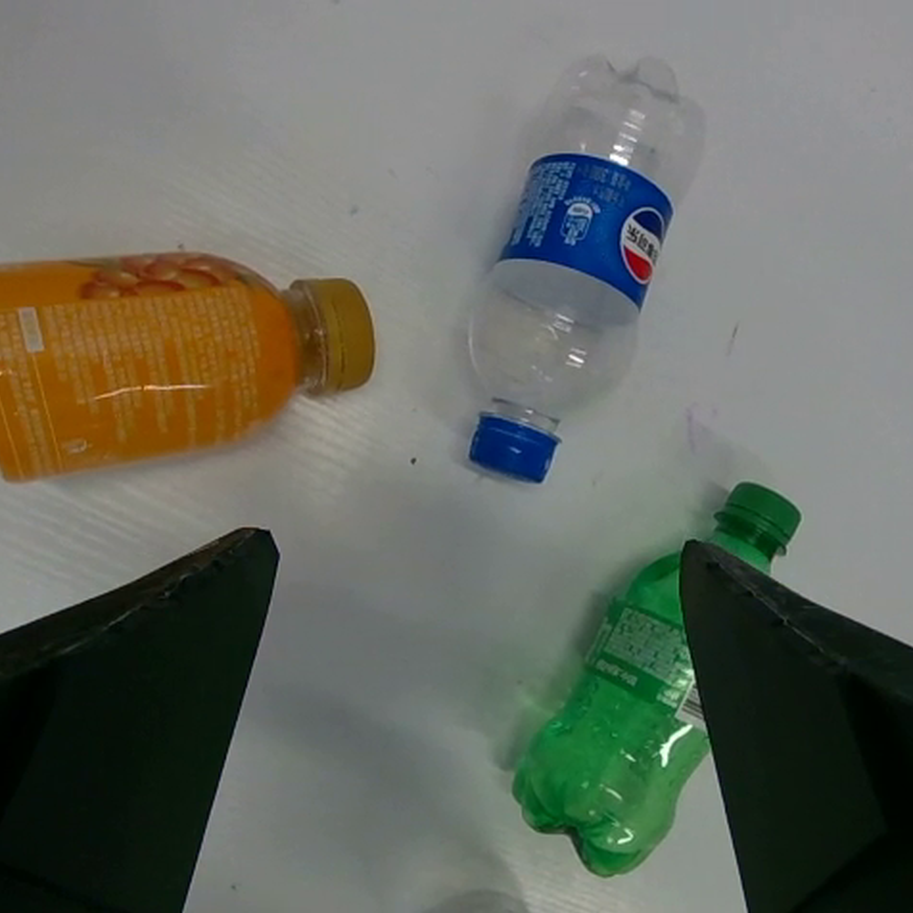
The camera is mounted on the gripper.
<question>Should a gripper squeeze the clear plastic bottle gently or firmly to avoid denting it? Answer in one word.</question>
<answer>Gently</answer>
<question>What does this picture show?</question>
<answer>Three plastic bottles, one orange, one clear with a blue label and one green, lie on a white surface between two dark gripper fingers.</answer>
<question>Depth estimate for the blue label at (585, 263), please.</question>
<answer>258mm</answer>
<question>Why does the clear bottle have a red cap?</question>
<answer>The clear bottle's cap is blue, not red.</answer>
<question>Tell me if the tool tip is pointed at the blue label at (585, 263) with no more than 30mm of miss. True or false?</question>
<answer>false</answer>
